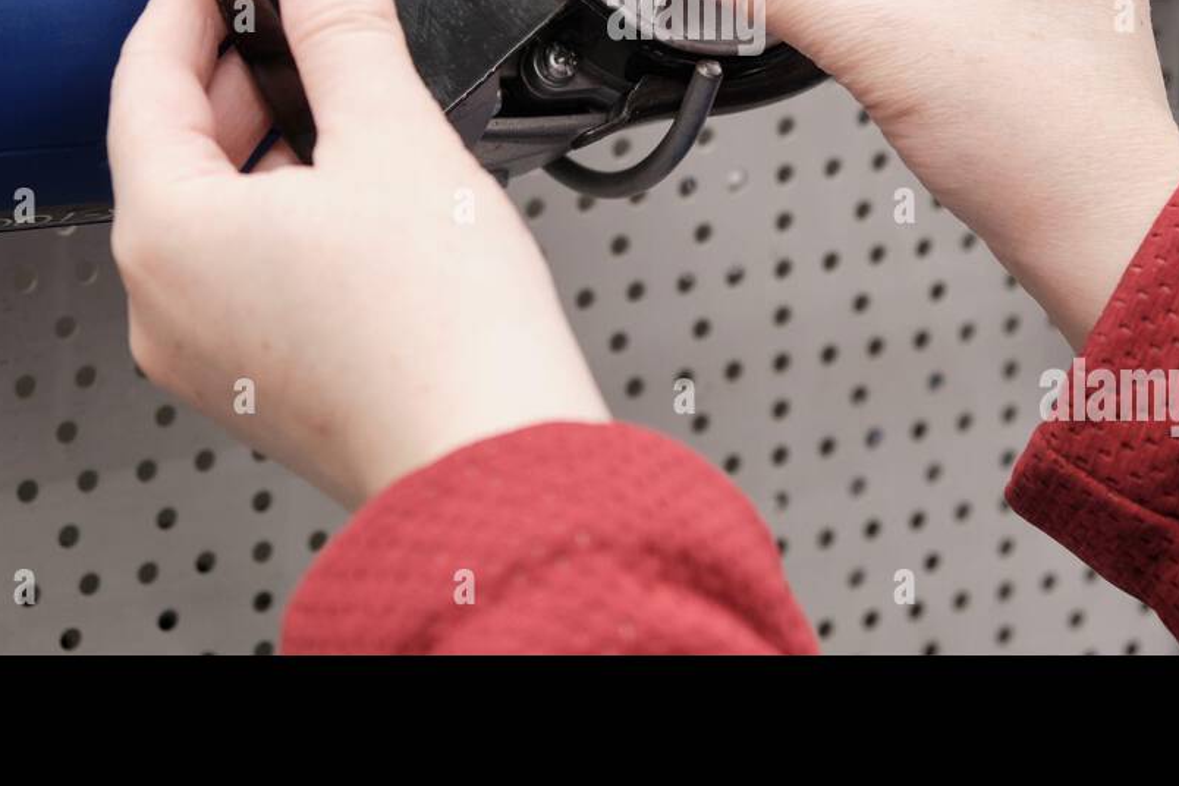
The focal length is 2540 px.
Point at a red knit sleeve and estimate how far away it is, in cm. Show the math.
Pixel: (553, 557)
Edges: (310, 569), (775, 550)
Size in the image = sqrt((775 - 310)^2 + (569 - 550)^2) = 465 px
Actual size ≈ 8.9 cm
Depth = focal length * actual size / size in the image = 2540 * 8.9 / 465 = 48.6 cm
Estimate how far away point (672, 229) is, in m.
0.803
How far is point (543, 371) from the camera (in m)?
0.514
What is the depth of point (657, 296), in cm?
80.2
